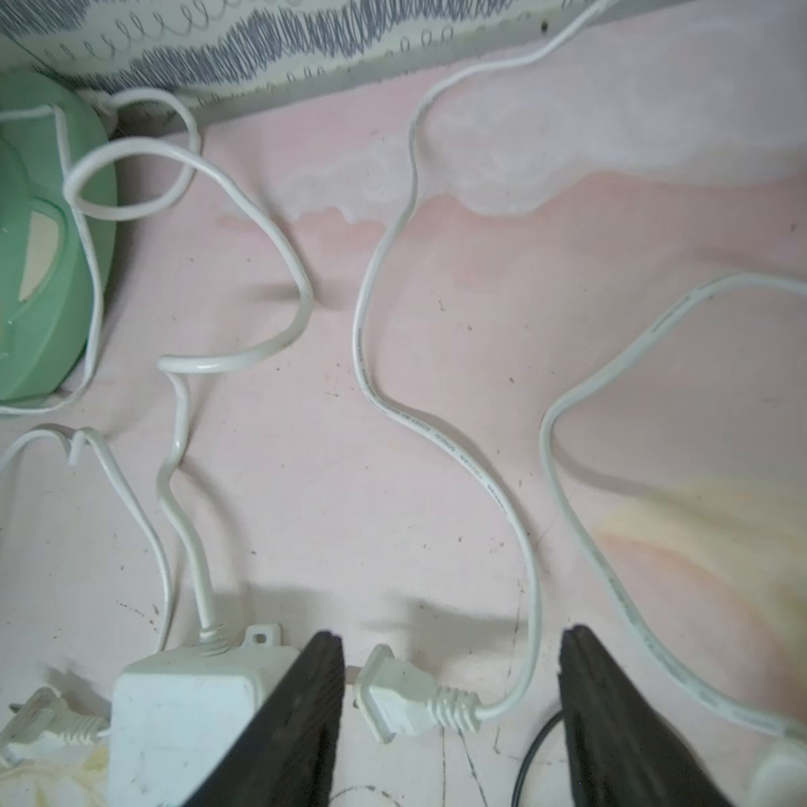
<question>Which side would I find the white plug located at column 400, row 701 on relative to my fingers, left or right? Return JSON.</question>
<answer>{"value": "left"}</answer>
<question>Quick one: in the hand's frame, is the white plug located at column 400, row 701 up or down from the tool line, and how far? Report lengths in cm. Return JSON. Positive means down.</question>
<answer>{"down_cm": 7.2}</answer>
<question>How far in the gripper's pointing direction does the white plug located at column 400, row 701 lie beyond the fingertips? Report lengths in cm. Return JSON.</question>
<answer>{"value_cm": 3.5}</answer>
